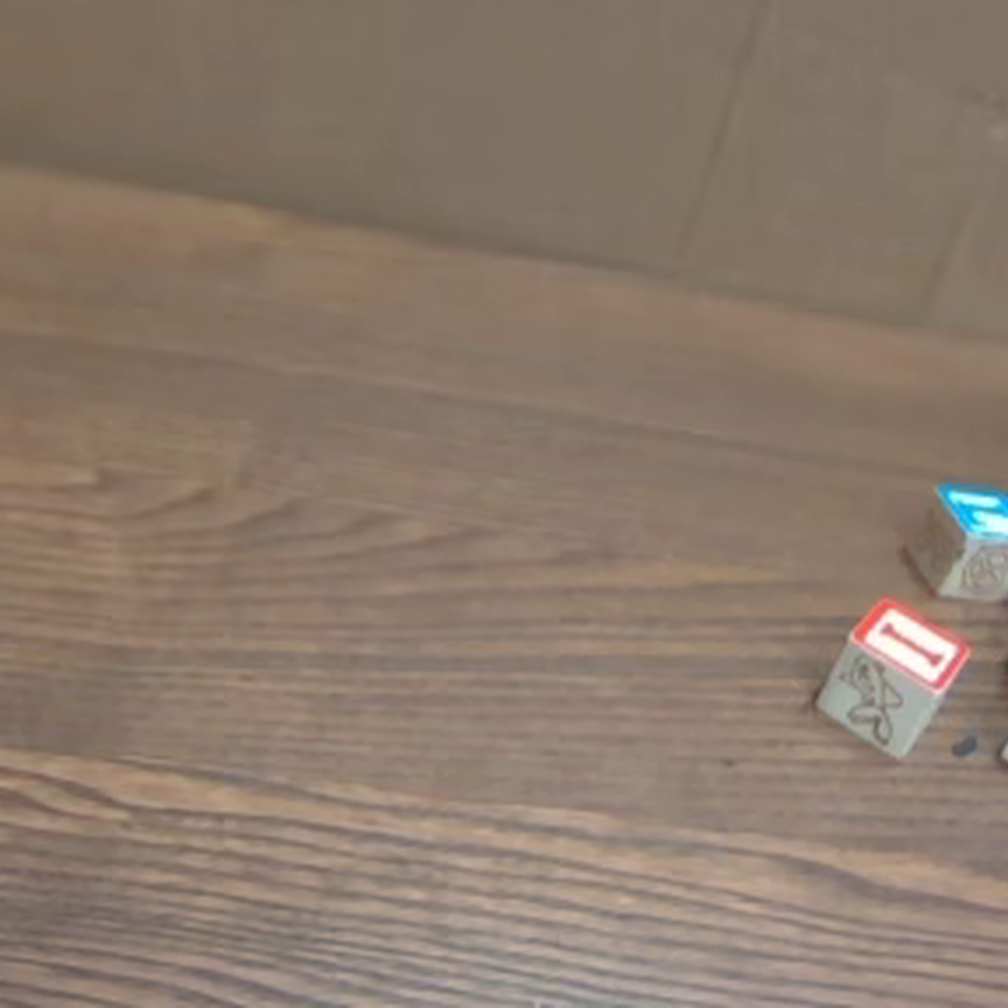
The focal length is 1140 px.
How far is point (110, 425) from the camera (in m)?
0.415
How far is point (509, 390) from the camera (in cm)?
49.3
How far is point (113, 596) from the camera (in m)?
0.340
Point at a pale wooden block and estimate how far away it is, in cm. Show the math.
Position in the image: (904, 656)
Edges: (856, 734), (925, 620)
Apparent size = sqrt((925 - 856)**2 + (734 - 620)**2) = 133 px
True size ~ 4.1 cm
Distance from the camera = focal length * true size / apparent size = 1140 * 4.1 / 133 = 35.1 cm
